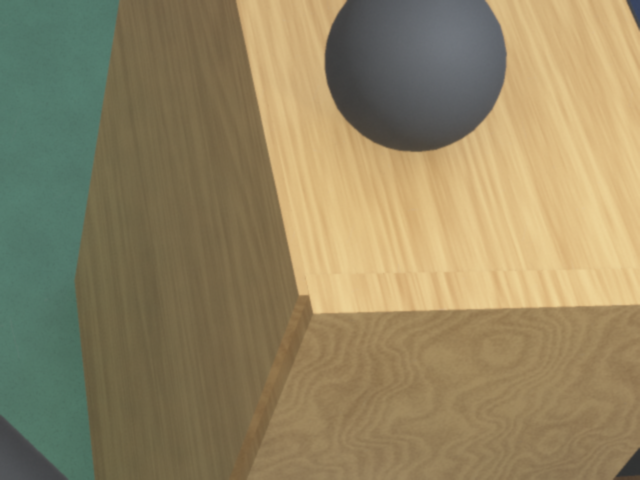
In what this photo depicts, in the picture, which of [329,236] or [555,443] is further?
[555,443]

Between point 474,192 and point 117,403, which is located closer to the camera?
point 474,192

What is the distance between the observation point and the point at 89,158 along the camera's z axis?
1145mm

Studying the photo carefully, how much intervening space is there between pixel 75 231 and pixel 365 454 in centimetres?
57.9

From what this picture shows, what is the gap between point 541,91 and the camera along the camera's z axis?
0.568m

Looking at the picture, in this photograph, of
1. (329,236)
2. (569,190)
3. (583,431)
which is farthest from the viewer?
(583,431)

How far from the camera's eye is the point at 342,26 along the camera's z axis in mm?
495

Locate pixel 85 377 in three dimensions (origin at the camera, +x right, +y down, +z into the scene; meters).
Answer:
(-0.170, 0.100, 1.013)

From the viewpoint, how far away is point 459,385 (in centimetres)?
53.4

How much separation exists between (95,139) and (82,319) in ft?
0.641

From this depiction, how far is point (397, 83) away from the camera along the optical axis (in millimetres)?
482

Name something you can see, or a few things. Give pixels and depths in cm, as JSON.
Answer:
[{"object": "ball", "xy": [415, 69], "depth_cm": 47.9}]

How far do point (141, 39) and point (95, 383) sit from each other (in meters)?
0.290

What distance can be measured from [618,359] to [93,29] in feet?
2.619

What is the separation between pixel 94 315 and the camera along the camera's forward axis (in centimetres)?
96.4

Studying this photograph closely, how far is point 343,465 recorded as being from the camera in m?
0.571

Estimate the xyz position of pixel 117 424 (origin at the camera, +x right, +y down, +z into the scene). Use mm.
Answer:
(-126, 115, 869)

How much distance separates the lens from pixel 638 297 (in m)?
0.511
